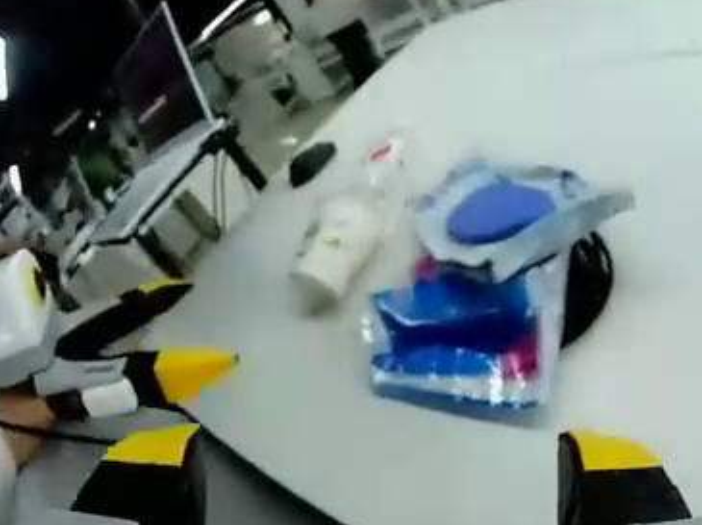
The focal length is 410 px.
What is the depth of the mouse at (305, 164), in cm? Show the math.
Physical size ~ 8.4 cm
Edge pixels: (290, 180), (327, 143)
Size in pixels = sqrt((327 - 290)**2 + (180 - 143)**2) = 52 px
Depth = focal length * physical size / size in pixels = 410 * 8.4 / 52 = 66.2 cm
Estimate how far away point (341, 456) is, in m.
0.243
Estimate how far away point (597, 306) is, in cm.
21.7
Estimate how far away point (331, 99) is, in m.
3.960
